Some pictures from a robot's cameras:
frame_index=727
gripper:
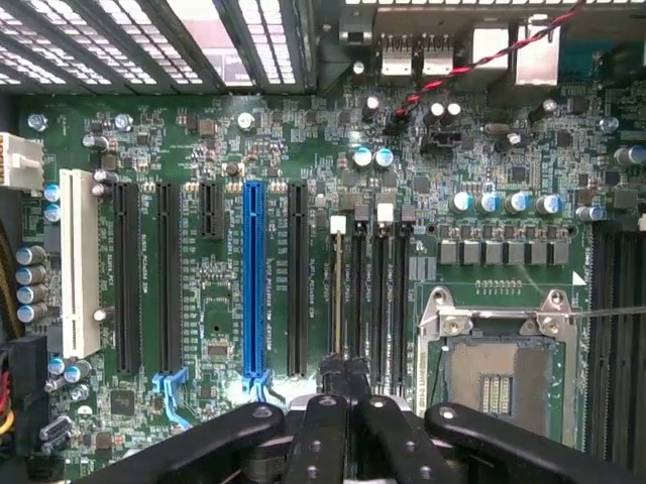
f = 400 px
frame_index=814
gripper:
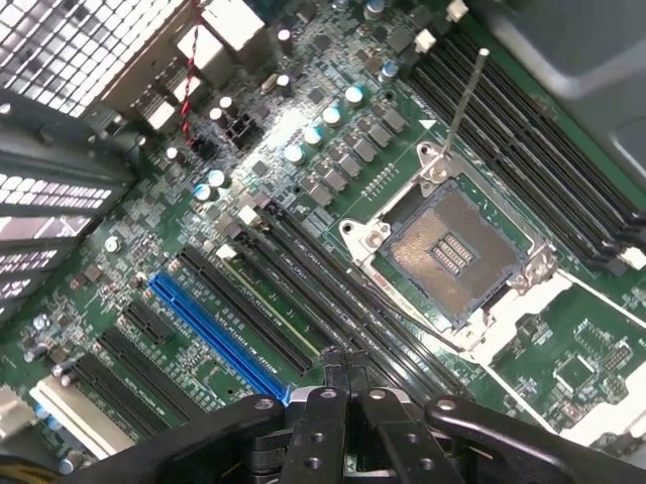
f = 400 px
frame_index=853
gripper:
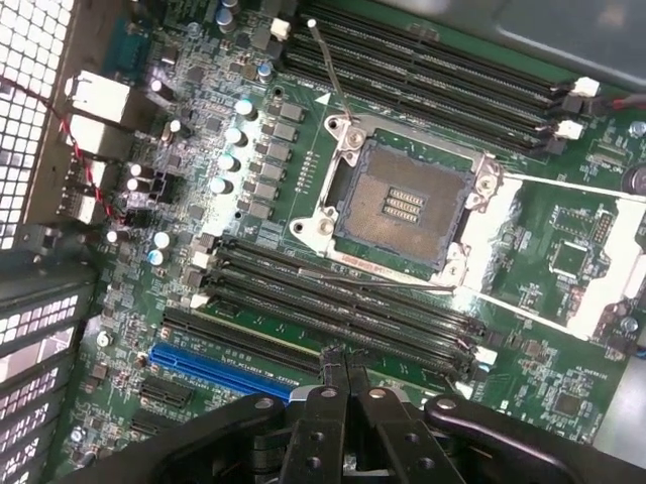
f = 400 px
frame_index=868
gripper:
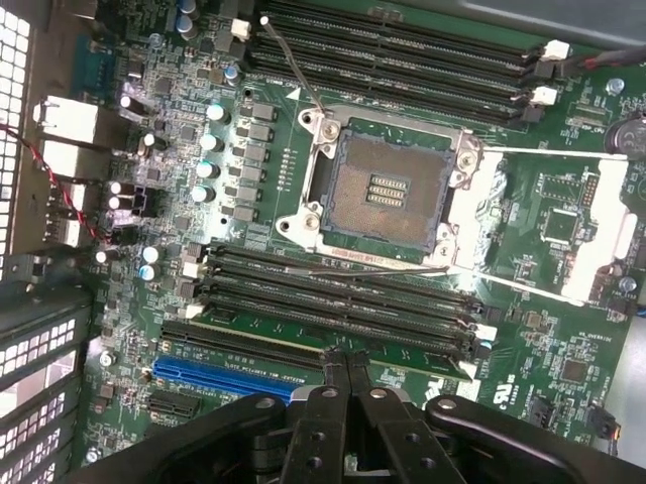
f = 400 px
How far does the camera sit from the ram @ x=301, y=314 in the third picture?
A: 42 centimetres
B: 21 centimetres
B

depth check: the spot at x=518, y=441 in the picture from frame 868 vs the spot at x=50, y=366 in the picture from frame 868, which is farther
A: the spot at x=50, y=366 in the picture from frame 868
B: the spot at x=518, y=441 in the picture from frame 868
A

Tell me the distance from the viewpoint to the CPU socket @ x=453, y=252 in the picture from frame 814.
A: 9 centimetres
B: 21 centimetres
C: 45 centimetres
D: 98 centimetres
B

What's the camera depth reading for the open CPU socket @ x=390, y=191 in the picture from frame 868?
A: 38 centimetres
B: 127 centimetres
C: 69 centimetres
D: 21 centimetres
D

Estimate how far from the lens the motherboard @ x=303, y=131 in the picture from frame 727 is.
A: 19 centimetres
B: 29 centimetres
A

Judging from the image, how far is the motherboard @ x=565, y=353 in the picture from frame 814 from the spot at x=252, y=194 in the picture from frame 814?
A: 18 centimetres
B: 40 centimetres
A

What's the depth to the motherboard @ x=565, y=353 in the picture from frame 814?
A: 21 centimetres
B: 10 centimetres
A

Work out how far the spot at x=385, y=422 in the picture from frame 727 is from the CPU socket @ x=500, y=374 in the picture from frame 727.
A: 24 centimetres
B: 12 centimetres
B

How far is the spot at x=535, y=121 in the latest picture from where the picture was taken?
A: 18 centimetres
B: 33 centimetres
A

